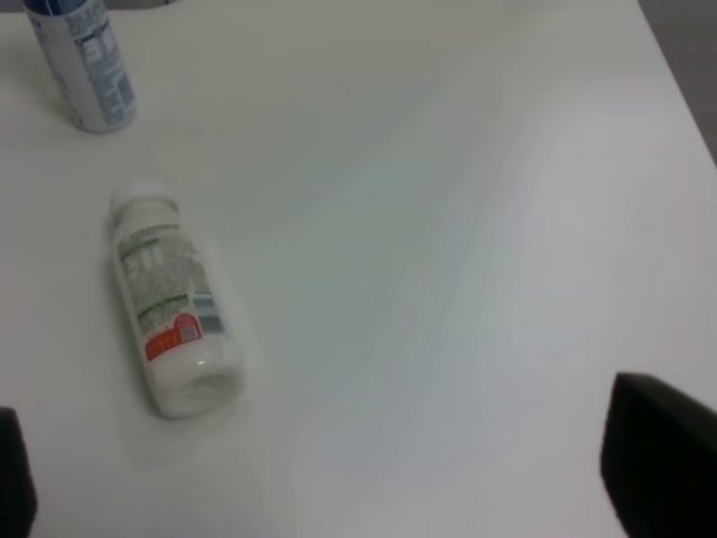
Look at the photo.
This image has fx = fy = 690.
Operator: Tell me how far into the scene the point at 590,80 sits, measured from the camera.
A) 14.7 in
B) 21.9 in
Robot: B) 21.9 in
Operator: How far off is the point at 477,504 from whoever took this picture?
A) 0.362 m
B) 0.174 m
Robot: A) 0.362 m
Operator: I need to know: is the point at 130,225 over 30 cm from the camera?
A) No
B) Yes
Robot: B) Yes
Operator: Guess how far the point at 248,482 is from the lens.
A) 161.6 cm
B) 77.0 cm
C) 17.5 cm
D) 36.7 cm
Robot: D) 36.7 cm
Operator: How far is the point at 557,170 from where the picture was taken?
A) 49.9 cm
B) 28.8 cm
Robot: A) 49.9 cm
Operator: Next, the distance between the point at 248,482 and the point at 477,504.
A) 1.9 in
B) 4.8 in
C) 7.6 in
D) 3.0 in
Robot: B) 4.8 in
